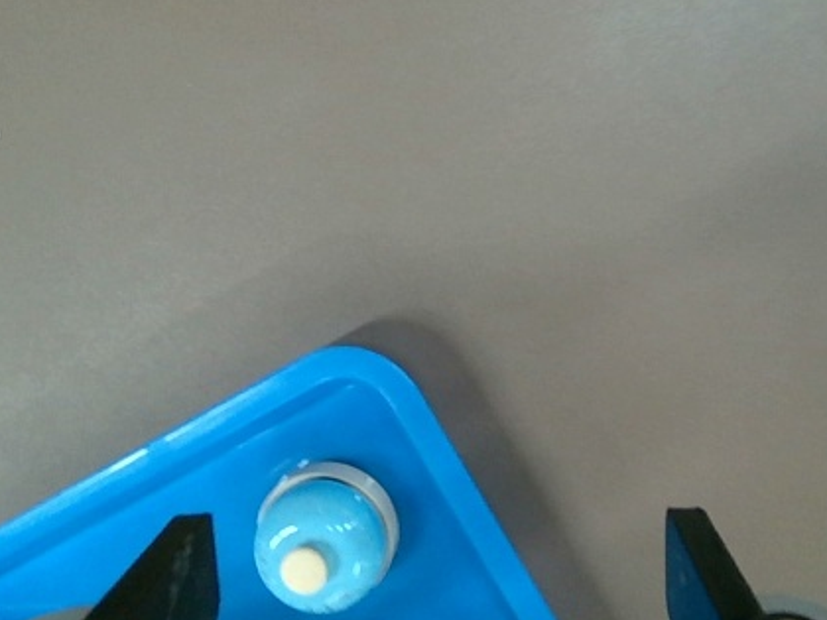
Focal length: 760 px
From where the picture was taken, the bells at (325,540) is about 32 centimetres away.
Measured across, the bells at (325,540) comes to 6 centimetres.
